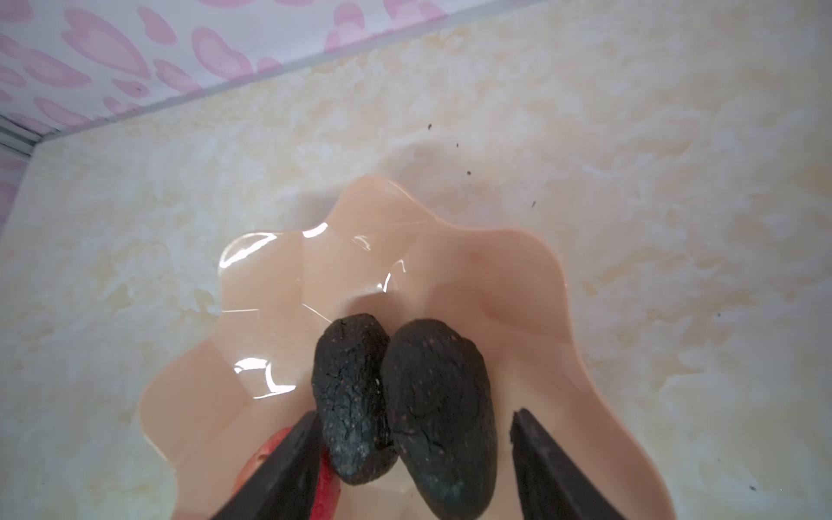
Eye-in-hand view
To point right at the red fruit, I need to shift 4.1 centimetres left and 7.4 centimetres down.
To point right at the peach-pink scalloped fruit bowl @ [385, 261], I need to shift 1.5 centimetres left and 0.2 centimetres up.
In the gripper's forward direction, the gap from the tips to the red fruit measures 2.1 centimetres.
